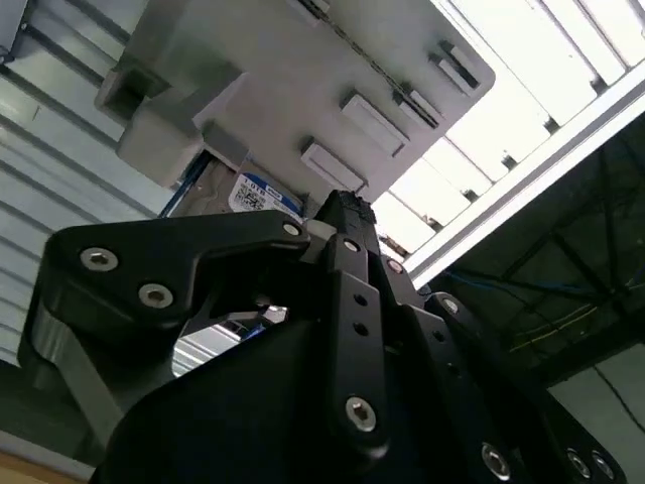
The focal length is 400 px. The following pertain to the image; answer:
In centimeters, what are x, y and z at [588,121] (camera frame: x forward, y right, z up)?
(30.7, 20.8, 9.2)

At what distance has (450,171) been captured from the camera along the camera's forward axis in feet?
1.094

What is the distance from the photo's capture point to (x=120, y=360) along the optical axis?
0.069m

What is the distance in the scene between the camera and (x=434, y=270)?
38.6 centimetres

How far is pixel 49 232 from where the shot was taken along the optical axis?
373 mm

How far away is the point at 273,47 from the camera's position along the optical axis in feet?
0.909

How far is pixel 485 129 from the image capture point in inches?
12.34

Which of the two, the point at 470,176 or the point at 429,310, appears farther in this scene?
the point at 470,176

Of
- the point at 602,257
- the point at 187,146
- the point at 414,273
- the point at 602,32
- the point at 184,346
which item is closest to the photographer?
the point at 187,146

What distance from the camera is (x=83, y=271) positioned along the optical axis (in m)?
0.067

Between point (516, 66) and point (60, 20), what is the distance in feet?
1.067

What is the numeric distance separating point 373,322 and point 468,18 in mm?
266

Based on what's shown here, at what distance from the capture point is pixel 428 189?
1.122 feet

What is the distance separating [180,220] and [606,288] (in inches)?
51.52

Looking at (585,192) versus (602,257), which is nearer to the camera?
(585,192)

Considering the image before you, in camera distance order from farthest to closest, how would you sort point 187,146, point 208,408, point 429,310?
point 187,146, point 429,310, point 208,408

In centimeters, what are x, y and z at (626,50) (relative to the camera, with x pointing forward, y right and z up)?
(28.0, 21.6, 13.4)

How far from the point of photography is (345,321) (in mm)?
83

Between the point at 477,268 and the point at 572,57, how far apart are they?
3.822 feet

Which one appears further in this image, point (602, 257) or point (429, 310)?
point (602, 257)

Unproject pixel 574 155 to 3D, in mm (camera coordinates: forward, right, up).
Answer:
(321, 206, 68)

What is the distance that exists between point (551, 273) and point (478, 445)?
1.494 meters

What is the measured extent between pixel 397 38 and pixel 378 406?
268 millimetres
